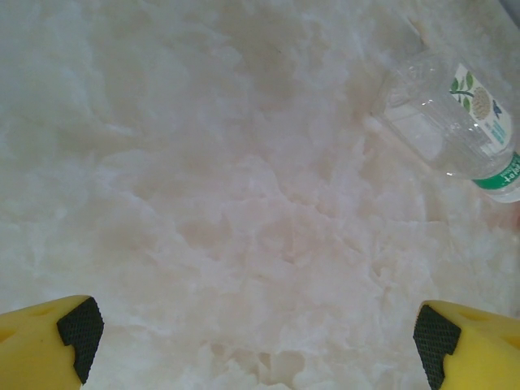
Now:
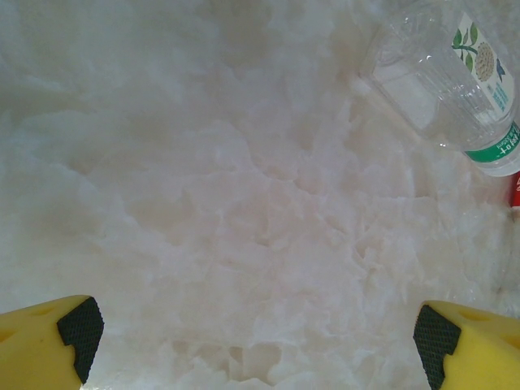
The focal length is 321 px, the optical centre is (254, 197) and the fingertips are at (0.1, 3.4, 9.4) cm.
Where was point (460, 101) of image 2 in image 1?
[462, 137]
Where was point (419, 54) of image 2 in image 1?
[422, 98]
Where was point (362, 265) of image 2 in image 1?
[379, 283]
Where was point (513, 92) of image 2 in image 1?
[511, 127]
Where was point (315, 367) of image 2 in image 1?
[336, 377]
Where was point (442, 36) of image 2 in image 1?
[441, 83]
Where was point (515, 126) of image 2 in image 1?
[517, 157]
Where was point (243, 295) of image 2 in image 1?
[271, 306]
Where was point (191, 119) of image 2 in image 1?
[229, 154]
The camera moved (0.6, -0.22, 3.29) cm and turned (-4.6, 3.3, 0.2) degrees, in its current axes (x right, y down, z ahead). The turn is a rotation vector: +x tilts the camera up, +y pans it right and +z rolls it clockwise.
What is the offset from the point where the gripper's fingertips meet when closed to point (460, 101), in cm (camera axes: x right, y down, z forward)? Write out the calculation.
In image 1: (462, 137)
Lens distortion: small
Corrected for the turn = (462, 137) rotated by (4.6, -3.3, -0.2) degrees = (440, 112)
Disparity in x = 440 - 460 = -20 px
Pixels from centre = 440 - 254 = 186 px
Depth = (focal length × move right - pixels from centre × move ahead) / disparity = (321 × 0.6 - 186 × 3.29) / (-20) = (192.6 - 611.94) / (-20) = -419.34 / (-20) = 21.0 cm
Right of the camera ≈ 13.7 cm
Down from the camera ≈ -6.3 cm
From the fingertips = (right, down, depth) - fingertips = (13.7, -6.3, 21.0) - (0.1, 3.4, 9.4) = (13.6, -9.7, 11.6) cm
Is that point where the fingertips would close? no
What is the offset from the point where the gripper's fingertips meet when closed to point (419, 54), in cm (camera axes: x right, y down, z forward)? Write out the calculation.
In image 1: (422, 98)
Lens distortion: small
Corrected for the turn = (422, 98) rotated by (4.6, -3.3, -0.2) degrees = (403, 72)
Disparity in y = 72 - 54 = 18 px
Pixels from centre = 72 - 197 = -125 px
Depth = (focal length × move down - pixels from centre × move ahead) / disparity = (321 × (-0.22) - (-125) × 3.29) / 18 = (-70.62 - (-411.25)) / 18 = 340.63 / 18 = 18.9 cm
Right of the camera = (x - centre x) × depth / focal length = (419 - 254) × 18.9 / 321 = 9.7 cm
Down from the camera = (y - centre y) × depth / focal length = (54 - 197) × 18.9 / 321 = -8.4 cm
From the fingertips = (right, down, depth) - fingertips = (9.7, -8.4, 18.9) - (0.1, 3.4, 9.4) = (9.6, -11.8, 9.5) cm
Is that point where the fingertips would close? no
